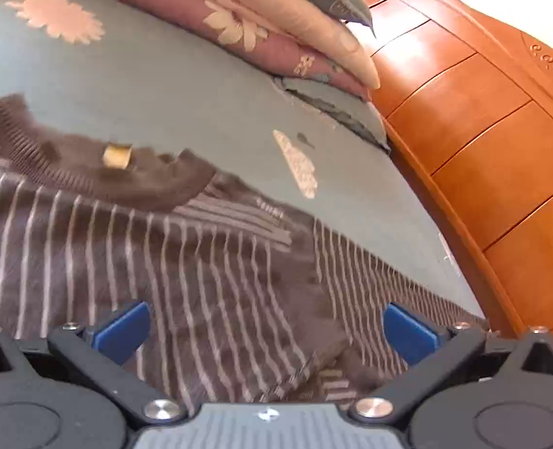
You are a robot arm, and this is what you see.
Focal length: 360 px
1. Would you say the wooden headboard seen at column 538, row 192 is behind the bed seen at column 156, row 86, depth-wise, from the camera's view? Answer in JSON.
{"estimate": true}
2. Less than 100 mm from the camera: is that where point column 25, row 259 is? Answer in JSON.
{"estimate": false}
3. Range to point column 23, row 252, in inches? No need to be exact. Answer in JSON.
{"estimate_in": 7}
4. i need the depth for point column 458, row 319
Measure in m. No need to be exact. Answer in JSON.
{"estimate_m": 0.56}
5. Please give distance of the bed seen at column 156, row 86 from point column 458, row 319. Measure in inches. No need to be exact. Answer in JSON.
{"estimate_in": 24}
